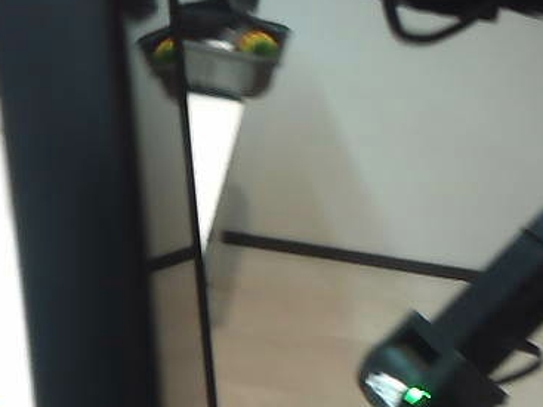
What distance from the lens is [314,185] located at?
2.335 meters

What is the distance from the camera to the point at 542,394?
6.092ft

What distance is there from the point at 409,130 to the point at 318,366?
85.1 centimetres

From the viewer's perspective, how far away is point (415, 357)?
1.451 ft

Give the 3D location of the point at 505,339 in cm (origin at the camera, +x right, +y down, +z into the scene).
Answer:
(14.8, 8.6, 42.5)

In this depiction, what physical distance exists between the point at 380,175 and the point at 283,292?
52.1 cm

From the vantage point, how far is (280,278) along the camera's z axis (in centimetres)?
227.7

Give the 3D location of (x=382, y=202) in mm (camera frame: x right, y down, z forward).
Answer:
(385, -4, 2346)

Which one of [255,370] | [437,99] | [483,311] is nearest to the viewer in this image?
[483,311]

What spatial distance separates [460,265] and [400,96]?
0.667 meters

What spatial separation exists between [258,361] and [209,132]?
32.81 inches

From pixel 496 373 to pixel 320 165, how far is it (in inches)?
73.88

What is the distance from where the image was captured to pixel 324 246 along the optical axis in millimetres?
2426

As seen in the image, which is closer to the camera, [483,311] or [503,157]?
[483,311]

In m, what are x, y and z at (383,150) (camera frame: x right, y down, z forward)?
(0.374, -0.176, 2.267)

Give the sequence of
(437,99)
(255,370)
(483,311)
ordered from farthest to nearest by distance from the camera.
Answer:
(437,99) → (255,370) → (483,311)

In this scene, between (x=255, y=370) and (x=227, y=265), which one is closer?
(x=255, y=370)

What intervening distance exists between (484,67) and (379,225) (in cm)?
61.8

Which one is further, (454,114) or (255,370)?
(454,114)

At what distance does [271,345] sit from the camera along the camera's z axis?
6.228 ft

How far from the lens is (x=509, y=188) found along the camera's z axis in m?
2.294

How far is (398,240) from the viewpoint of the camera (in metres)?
2.404

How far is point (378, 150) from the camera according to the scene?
226.9 cm
